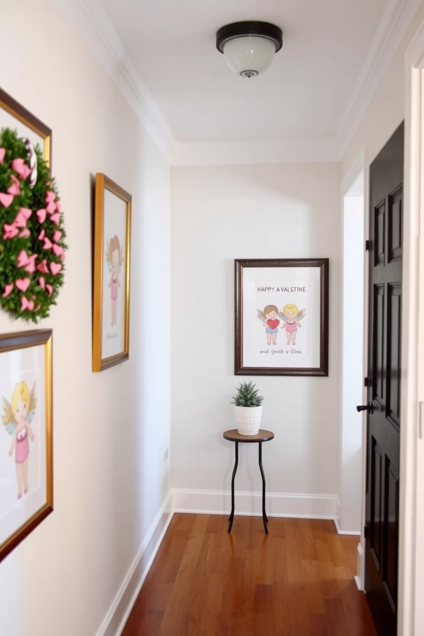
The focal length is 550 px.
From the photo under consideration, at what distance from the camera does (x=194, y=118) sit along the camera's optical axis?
3227 millimetres

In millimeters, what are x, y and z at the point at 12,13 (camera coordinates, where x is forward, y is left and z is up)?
(1407, 514, 786)

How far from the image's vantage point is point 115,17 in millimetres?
2064

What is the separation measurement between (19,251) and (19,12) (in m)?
0.67

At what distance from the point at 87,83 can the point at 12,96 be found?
26.3 inches

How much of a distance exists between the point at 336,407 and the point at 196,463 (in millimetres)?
1054

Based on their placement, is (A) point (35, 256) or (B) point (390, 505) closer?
(A) point (35, 256)

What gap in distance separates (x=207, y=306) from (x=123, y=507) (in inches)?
64.6

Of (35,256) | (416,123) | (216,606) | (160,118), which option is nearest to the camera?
(35,256)

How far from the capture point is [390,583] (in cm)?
215

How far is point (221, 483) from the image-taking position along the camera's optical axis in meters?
3.85

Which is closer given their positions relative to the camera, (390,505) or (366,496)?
(390,505)

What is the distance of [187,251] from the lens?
381 cm

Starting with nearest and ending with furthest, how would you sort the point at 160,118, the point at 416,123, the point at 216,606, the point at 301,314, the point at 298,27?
the point at 416,123, the point at 298,27, the point at 216,606, the point at 160,118, the point at 301,314

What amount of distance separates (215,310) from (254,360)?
1.45 feet

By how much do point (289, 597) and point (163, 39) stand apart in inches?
104

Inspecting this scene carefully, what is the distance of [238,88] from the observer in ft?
9.05

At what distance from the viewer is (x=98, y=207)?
80.7 inches

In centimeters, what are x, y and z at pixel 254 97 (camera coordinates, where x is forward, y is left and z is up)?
(290, -23, 117)

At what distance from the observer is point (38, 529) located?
1604 millimetres

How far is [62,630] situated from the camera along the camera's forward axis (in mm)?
1774

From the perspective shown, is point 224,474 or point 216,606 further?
point 224,474

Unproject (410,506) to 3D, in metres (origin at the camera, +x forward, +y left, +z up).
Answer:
(1.80, -0.66, -0.62)
